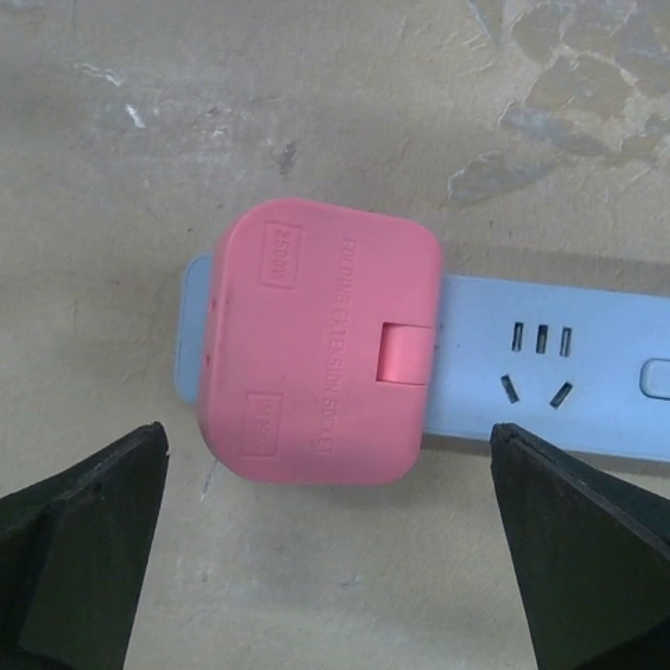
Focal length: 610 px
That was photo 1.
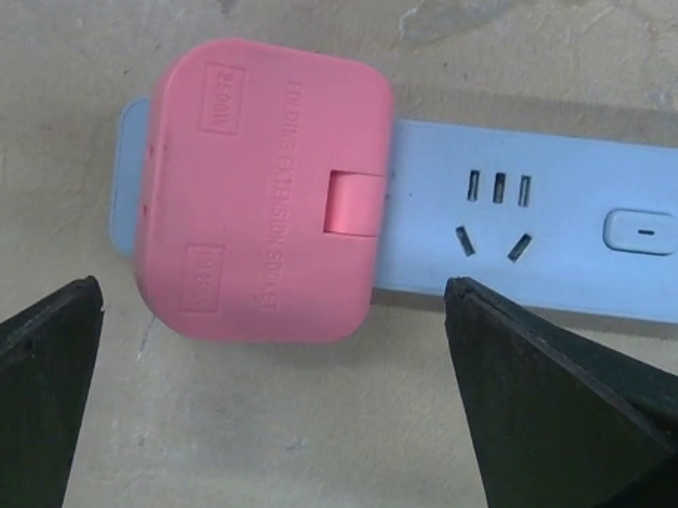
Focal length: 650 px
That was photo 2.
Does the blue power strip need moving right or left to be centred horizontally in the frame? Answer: left
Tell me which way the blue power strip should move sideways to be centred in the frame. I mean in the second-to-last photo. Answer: left
